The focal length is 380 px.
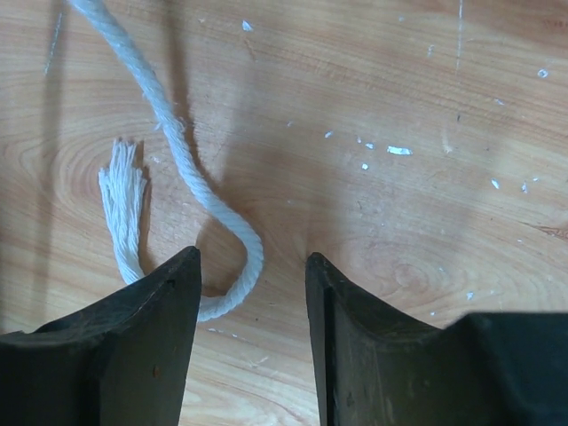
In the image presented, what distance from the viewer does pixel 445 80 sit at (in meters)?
0.135

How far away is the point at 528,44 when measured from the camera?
0.132 metres

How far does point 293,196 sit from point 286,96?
0.037 m

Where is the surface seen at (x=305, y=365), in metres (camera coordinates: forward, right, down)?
(0.164, 0.009, 0.065)

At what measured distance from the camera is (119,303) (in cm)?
8.9

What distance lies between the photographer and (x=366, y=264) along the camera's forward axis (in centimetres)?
15.2

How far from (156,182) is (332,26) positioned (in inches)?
3.38

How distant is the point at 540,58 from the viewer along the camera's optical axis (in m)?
0.133

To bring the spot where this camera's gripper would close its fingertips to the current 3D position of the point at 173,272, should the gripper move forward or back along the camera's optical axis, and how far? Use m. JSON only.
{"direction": "back", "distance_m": 0.036}

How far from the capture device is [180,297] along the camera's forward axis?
111 mm

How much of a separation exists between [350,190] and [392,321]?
0.073 m

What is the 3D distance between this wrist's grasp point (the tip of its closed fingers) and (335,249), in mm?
33

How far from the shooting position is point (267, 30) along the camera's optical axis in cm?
13.2

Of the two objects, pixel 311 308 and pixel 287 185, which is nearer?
pixel 311 308

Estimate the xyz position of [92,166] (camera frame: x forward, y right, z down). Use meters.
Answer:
(0.144, -0.075, -0.018)

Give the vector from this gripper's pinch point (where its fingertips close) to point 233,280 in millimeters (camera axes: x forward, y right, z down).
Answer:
(6, -8, 11)

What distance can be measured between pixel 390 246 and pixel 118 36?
0.417 feet

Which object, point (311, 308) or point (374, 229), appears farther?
point (374, 229)

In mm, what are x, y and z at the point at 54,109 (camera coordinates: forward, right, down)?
(139, -87, -39)

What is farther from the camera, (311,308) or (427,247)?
(427,247)

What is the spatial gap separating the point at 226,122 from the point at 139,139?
3.4 cm

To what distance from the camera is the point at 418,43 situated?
0.133 meters

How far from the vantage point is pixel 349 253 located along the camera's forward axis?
0.497 feet

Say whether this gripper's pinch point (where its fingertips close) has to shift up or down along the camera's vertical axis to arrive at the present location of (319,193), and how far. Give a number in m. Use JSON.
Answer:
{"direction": "up", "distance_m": 0.025}

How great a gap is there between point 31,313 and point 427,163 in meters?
0.176
